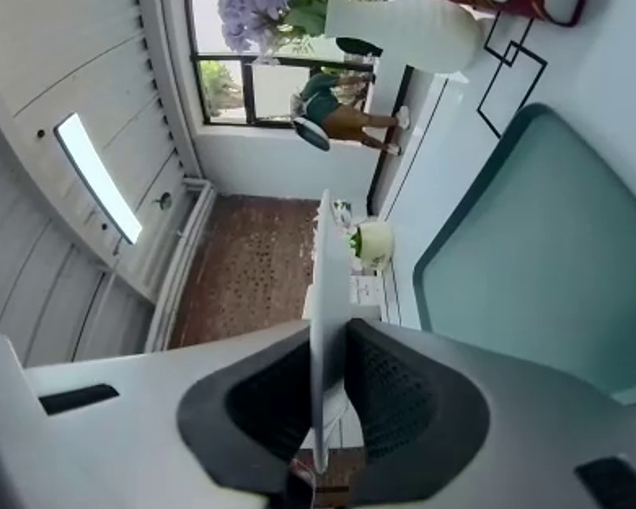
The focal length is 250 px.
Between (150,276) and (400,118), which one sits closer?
(400,118)

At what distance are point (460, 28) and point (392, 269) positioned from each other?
0.498m

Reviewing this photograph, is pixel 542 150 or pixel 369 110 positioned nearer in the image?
pixel 542 150

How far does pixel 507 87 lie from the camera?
0.584 ft

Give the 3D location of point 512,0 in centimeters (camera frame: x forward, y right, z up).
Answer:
(10.2, 16.6, 21.2)

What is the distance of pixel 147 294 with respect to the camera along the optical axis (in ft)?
8.350

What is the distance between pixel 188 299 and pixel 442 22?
3.465 meters

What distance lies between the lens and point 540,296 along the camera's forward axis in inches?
6.60

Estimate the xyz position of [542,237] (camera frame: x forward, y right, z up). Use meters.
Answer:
(0.165, 0.193, 0.006)

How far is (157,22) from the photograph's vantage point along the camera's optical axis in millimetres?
1565

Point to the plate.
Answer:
[318,284]

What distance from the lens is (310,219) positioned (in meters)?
3.700

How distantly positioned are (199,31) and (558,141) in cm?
332.9

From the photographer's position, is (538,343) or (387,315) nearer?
(538,343)

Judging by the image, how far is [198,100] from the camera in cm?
267.6

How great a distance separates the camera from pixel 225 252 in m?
3.369

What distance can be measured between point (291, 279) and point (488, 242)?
3.089 metres

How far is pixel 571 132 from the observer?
117 millimetres
